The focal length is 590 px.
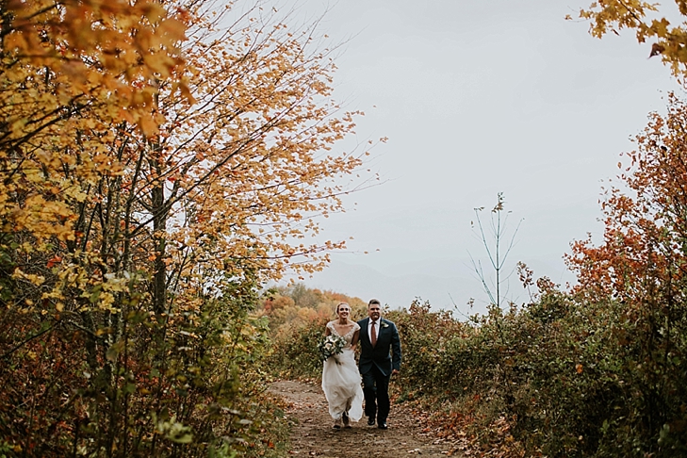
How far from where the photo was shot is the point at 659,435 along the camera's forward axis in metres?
4.17

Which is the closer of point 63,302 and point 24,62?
point 24,62

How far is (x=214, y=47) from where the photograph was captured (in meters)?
8.78

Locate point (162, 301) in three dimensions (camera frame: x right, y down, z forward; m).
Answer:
(-2.52, 1.00, 8.16)

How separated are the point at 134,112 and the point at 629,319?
170 inches

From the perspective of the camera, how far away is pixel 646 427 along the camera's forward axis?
4441mm

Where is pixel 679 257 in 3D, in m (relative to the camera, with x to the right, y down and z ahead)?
(3.29, 0.28, 5.79)

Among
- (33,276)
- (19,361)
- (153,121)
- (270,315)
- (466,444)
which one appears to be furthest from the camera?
(270,315)

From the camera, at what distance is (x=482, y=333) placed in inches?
441

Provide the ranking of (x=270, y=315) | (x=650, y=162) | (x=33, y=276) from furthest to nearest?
1. (x=270, y=315)
2. (x=650, y=162)
3. (x=33, y=276)

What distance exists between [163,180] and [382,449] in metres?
4.72

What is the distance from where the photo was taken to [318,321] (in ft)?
73.3

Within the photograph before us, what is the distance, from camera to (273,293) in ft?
26.2

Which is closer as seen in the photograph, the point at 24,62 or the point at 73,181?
the point at 24,62

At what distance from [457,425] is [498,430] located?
1.64 m

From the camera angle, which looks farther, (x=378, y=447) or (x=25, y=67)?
(x=378, y=447)

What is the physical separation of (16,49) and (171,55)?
166cm

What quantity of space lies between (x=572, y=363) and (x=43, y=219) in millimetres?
4911

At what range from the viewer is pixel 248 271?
849 centimetres

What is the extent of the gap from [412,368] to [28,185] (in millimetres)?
10906

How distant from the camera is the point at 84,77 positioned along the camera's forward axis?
230cm

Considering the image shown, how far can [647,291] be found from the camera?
493cm

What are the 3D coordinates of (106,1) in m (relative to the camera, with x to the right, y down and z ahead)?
(-0.96, -0.92, 2.35)
